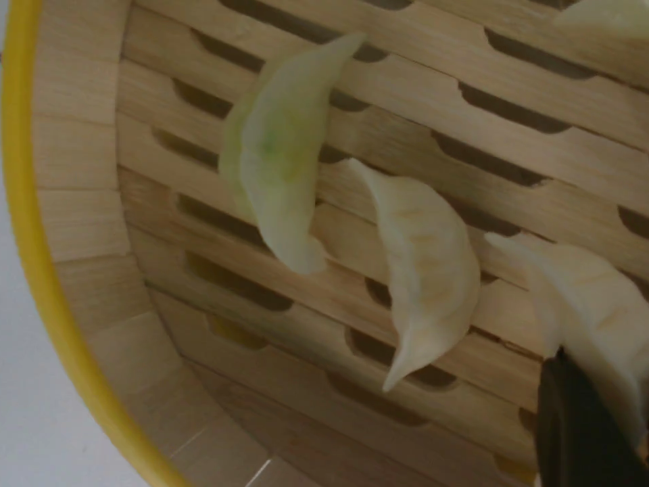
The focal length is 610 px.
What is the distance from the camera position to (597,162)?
0.14m

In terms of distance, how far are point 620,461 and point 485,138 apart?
88 mm

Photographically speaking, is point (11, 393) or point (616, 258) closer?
point (616, 258)

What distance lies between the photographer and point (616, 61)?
0.450 ft

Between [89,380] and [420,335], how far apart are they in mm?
78

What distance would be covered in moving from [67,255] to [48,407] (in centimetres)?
9.4

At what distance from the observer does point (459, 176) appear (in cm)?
15.0

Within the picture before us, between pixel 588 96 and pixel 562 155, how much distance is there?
0.01 metres

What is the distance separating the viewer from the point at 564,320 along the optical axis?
12.0 cm

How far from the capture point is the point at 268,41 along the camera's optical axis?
6.37 inches

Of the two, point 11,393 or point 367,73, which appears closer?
point 367,73

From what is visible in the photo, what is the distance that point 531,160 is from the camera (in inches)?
5.67

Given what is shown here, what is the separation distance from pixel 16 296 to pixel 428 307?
0.522ft

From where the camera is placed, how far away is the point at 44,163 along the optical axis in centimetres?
15.8

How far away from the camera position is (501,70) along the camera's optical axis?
0.15 m

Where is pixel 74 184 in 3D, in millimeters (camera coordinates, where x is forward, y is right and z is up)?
(165, -64, 15)

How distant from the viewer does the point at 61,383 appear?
226mm

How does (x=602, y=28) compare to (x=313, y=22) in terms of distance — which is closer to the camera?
(x=602, y=28)

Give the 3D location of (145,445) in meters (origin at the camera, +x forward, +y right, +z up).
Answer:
(0.146, -0.041, -0.047)

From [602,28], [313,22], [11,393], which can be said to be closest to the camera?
[602,28]

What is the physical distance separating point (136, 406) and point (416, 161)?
0.300ft

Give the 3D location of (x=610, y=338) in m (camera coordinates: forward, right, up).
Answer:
(0.111, 0.053, -0.018)

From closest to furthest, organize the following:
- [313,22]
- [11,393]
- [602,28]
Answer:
1. [602,28]
2. [313,22]
3. [11,393]
